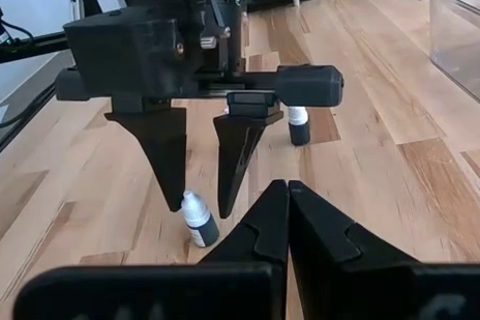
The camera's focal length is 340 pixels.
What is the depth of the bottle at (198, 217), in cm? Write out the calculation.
True size ≈ 1.8 cm
Opposite edges: (186, 222), (210, 213)
Size in pixels = √((210 − 186)² + (222 − 213)²) = 26 px
Distance = focal length × true size ÷ size in pixels = 340 × 1.8 ÷ 26 = 23.5 cm
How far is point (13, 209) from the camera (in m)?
0.326
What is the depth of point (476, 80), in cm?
34.3
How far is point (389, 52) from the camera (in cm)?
43.5
